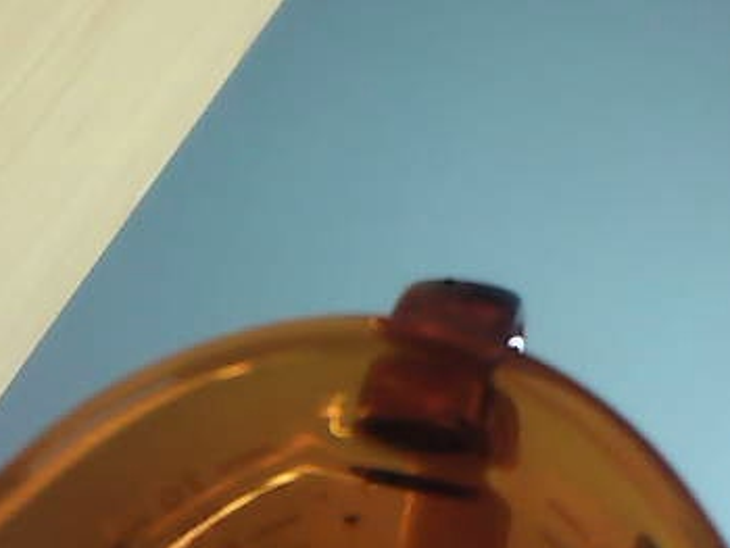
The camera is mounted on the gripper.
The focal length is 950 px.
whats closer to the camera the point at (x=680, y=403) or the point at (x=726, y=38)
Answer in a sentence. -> Between the point at (x=680, y=403) and the point at (x=726, y=38), the lens is nearest to the point at (x=680, y=403).
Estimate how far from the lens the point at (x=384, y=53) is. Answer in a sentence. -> Looking through the camera, the point at (x=384, y=53) is about 196 centimeters away.
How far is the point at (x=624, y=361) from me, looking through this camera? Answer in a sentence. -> As far as I can tell, the point at (x=624, y=361) is 169 centimeters from the camera.
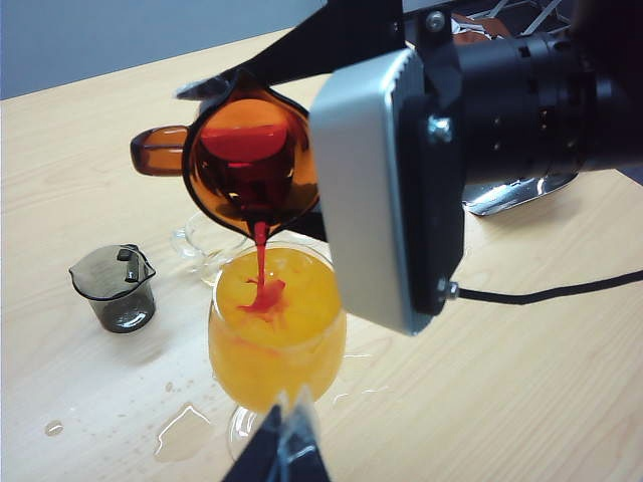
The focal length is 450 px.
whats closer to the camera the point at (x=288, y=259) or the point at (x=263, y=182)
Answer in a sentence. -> Between the point at (x=288, y=259) and the point at (x=263, y=182), the lens is nearest to the point at (x=263, y=182).
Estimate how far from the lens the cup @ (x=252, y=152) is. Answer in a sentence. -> Looking through the camera, the cup @ (x=252, y=152) is about 20 centimeters away.
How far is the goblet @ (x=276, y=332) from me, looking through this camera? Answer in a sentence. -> As far as I can tell, the goblet @ (x=276, y=332) is 21 centimeters from the camera.
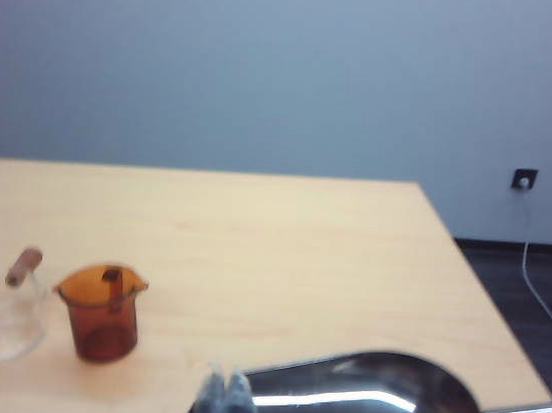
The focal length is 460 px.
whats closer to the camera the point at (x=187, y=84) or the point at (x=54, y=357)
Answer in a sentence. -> Between the point at (x=187, y=84) and the point at (x=54, y=357), the lens is nearest to the point at (x=54, y=357).
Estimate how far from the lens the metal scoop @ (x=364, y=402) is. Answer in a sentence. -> Looking through the camera, the metal scoop @ (x=364, y=402) is about 32 centimeters away.
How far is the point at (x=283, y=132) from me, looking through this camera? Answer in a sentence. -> As far as I can tell, the point at (x=283, y=132) is 184 centimeters from the camera.
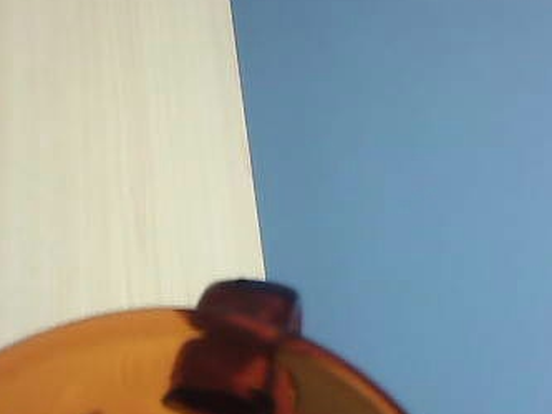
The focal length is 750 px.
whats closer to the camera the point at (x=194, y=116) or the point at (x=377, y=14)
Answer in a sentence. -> Between the point at (x=194, y=116) and the point at (x=377, y=14), the lens is nearest to the point at (x=194, y=116).
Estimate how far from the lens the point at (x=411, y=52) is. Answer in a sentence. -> Looking through the camera, the point at (x=411, y=52) is about 191 centimeters away.
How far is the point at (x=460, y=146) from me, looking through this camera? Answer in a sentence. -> As far as I can tell, the point at (x=460, y=146) is 176 centimeters from the camera.
